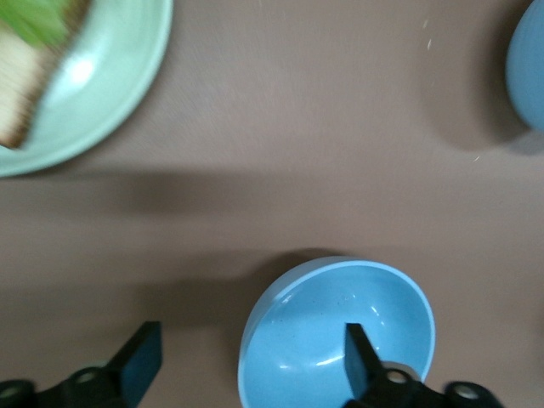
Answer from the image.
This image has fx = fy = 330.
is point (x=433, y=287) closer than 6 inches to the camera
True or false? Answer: False.
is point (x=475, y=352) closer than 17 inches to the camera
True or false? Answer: True.
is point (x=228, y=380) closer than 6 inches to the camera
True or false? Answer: False.
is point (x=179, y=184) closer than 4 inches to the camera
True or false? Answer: False.
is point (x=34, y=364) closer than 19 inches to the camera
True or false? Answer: True.
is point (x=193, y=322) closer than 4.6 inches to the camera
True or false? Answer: False.
